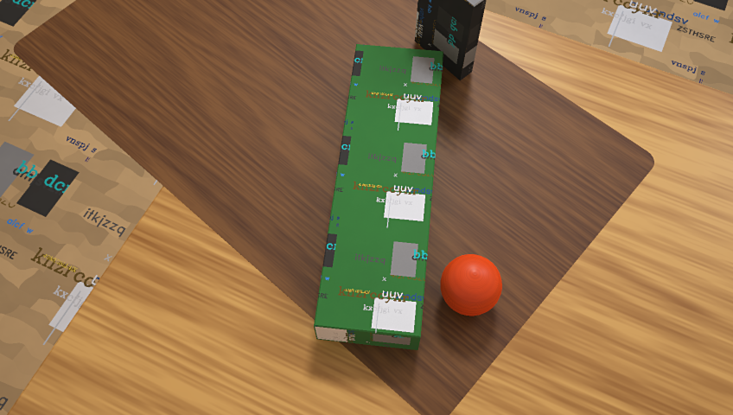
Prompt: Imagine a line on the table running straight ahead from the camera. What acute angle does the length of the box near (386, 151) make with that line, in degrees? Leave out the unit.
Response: 7

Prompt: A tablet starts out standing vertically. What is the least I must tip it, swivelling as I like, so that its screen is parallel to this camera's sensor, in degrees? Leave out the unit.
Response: 63

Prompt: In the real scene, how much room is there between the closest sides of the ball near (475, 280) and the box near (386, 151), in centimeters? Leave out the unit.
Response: 1.0

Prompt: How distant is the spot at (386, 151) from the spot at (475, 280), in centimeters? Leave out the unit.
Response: 11.4

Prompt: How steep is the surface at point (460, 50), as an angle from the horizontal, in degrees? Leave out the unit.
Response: 90

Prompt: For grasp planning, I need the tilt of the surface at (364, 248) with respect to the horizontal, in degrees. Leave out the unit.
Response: 0

